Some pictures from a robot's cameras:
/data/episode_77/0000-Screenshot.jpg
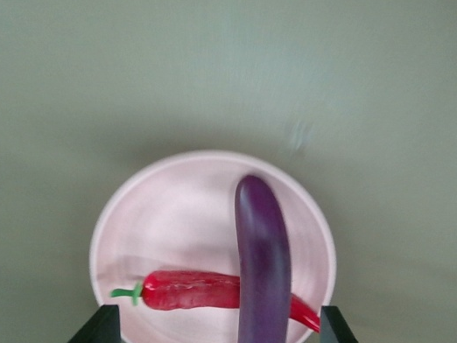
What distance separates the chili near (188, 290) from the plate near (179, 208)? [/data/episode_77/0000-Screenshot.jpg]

71 mm

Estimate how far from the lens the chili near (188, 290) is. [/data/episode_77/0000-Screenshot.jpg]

290 mm

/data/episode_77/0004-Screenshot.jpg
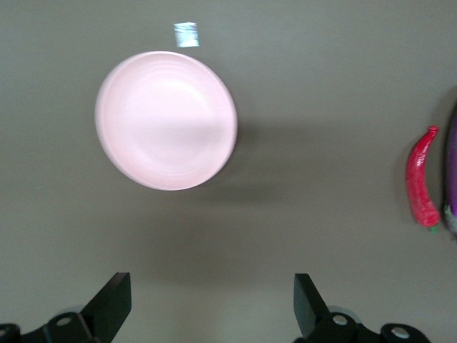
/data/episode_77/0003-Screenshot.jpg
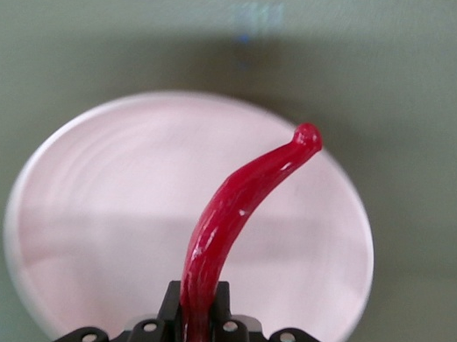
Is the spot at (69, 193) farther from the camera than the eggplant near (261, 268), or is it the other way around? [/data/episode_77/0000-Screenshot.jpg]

the spot at (69, 193)

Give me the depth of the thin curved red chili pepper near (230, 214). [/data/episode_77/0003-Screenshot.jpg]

136 mm

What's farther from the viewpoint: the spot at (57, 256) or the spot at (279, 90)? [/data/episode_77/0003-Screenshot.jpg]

the spot at (57, 256)

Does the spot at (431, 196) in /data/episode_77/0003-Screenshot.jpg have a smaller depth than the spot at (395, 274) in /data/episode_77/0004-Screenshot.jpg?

yes

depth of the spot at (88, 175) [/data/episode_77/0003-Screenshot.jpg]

184 mm

